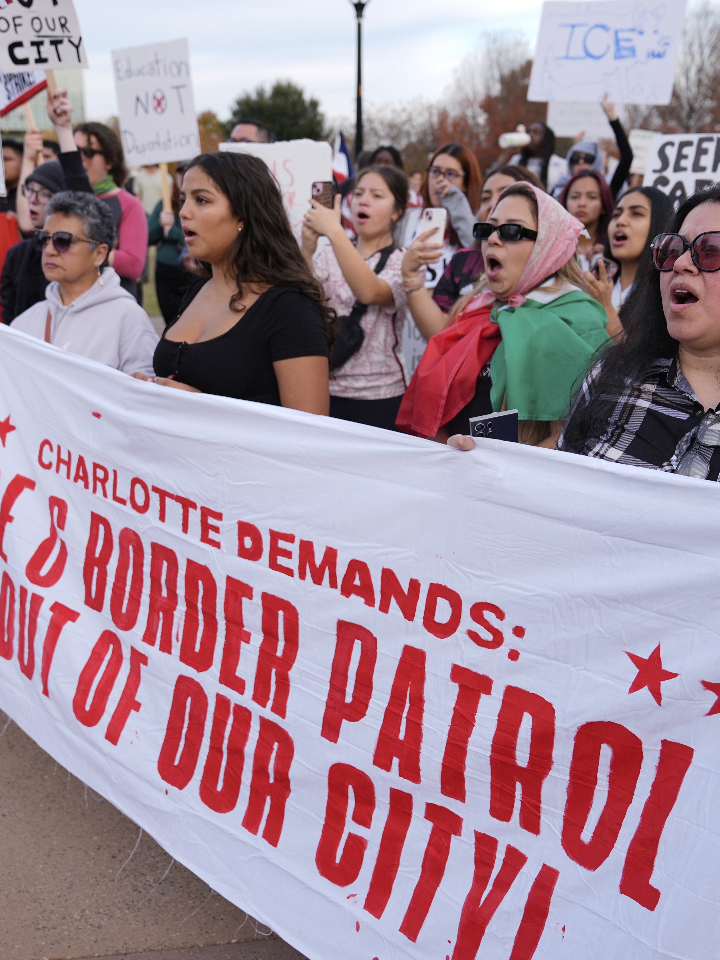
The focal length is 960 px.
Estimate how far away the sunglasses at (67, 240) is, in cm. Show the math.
Edge pixels: (29, 237), (97, 244)
Real size ≈ 17.8 cm
Size in the image = √((97 - 29)² + (244 - 237)²) = 68 px
Distance from the camera = focal length × real size / size in the image = 960 × 17.8 / 68 = 251.3 cm
